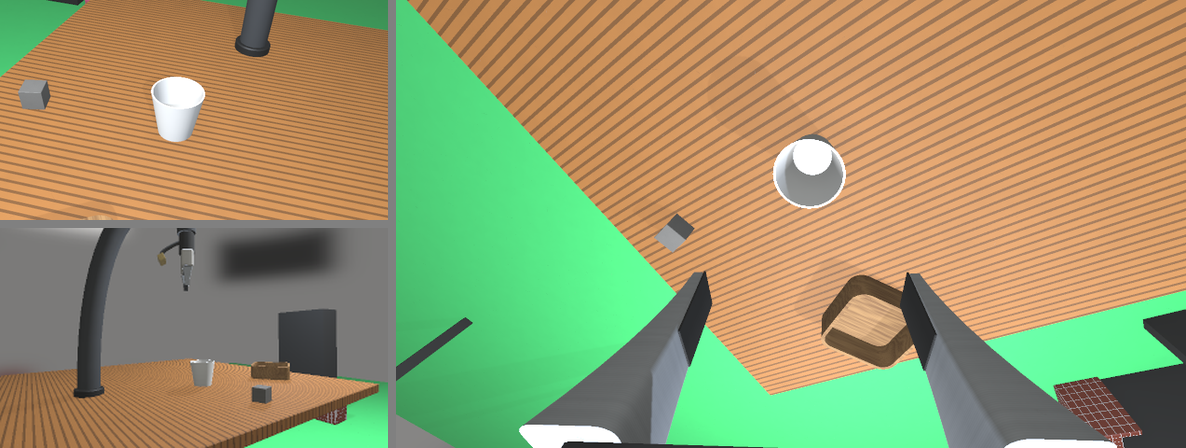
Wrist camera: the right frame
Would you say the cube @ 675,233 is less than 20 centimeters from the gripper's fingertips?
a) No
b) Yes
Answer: a)
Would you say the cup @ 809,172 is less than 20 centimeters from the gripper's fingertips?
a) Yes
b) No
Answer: b)
